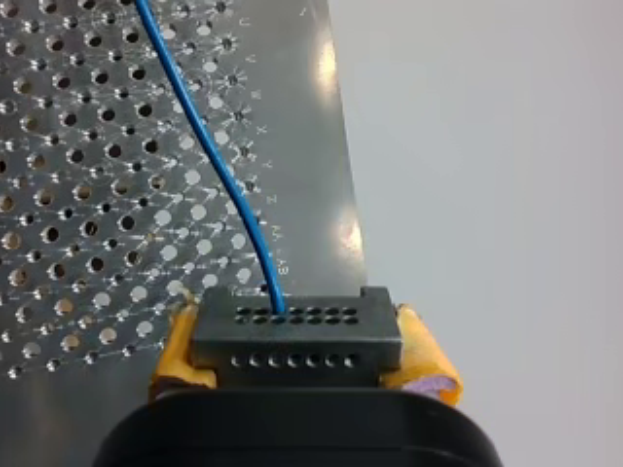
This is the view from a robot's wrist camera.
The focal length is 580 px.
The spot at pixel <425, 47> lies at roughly 0.366 meters from the camera.
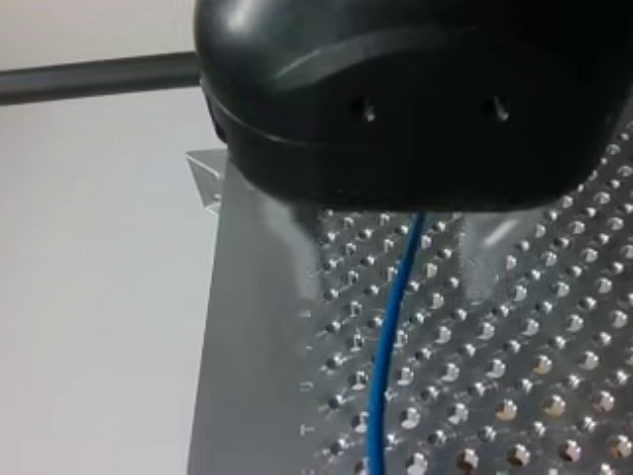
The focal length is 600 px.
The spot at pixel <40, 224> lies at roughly 0.389 meters from the camera.
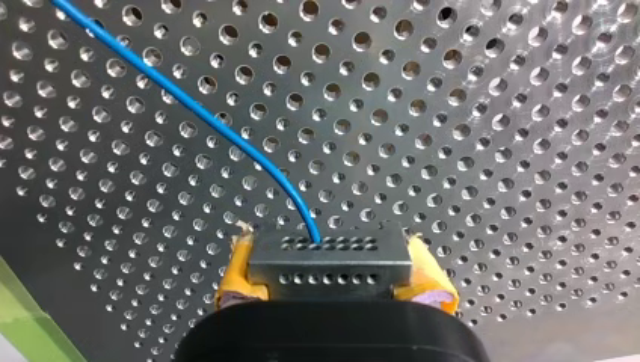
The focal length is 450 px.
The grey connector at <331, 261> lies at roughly 0.111 meters from the camera.
